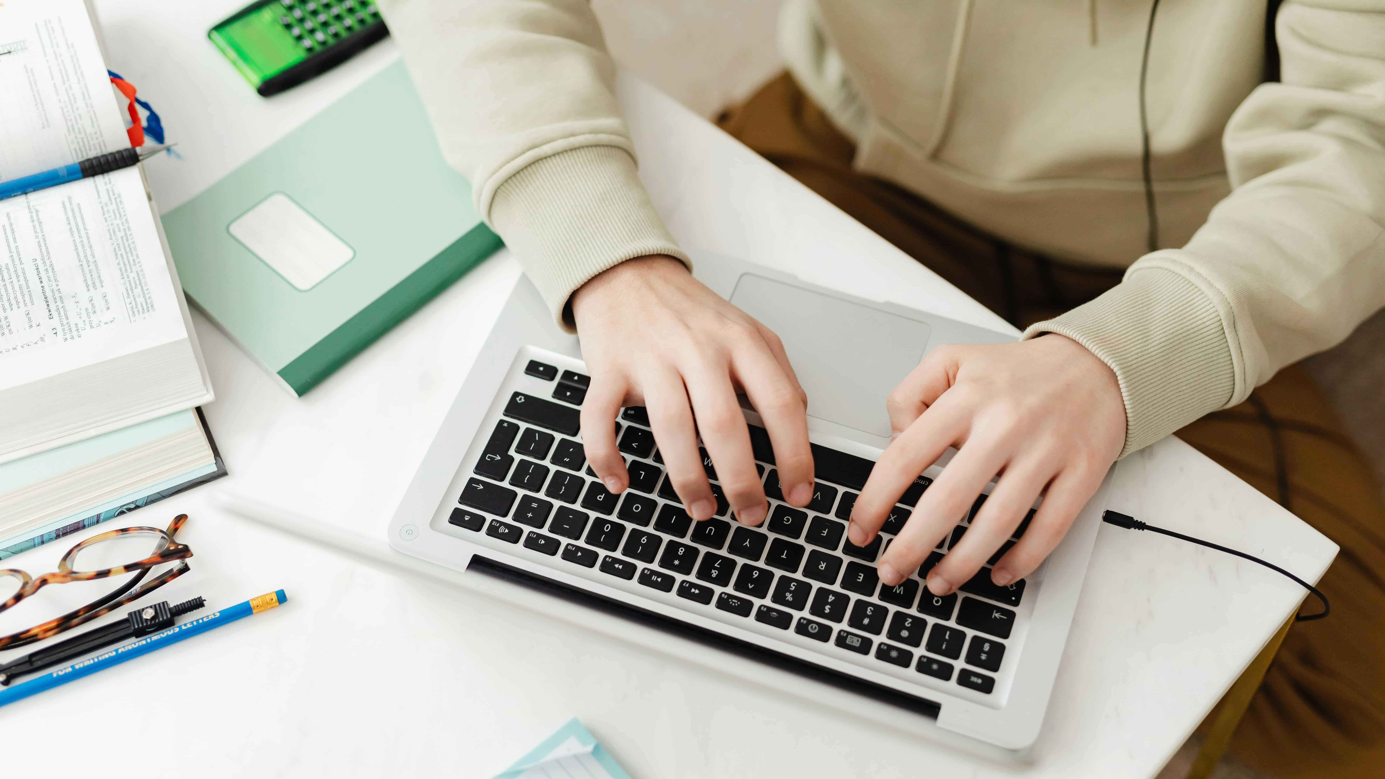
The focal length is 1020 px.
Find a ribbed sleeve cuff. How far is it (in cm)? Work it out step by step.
Position in the image: (1154, 351)
Edge pixels: (1104, 295), (1209, 409)
Span in the image = sqrt((1209 - 1104)^2 + (409 - 295)^2) = 155 px
Physical span ≈ 7.6 cm
Depth = focal length * physical span / span in the image = 1020 * 7.6 / 155 = 50.0 cm
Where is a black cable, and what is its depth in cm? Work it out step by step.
Position in the image: (1273, 567)
Edge pixels: (1104, 512), (1331, 606)
Span in the image = sqrt((1331 - 1104)^2 + (606 - 512)^2) = 246 px
Physical span ≈ 12.0 cm
Depth = focal length * physical span / span in the image = 1020 * 12.0 / 246 = 49.8 cm
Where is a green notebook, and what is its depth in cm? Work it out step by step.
Position in the image: (330, 233)
Edge pixels: (214, 319), (441, 153)
Span in the image = sqrt((441 - 214)^2 + (319 - 153)^2) = 281 px
Physical span ≈ 15.8 cm
Depth = focal length * physical span / span in the image = 1020 * 15.8 / 281 = 57.4 cm
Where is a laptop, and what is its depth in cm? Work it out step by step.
Position in the image: (722, 563)
Edge pixels: (445, 419), (1065, 635)
Span in the image = sqrt((1065 - 445)^2 + (635 - 419)^2) = 657 px
Physical span ≈ 31.0 cm
Depth = focal length * physical span / span in the image = 1020 * 31.0 / 657 = 48.1 cm
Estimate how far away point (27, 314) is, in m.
0.524
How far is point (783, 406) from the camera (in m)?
0.475
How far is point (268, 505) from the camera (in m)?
0.524
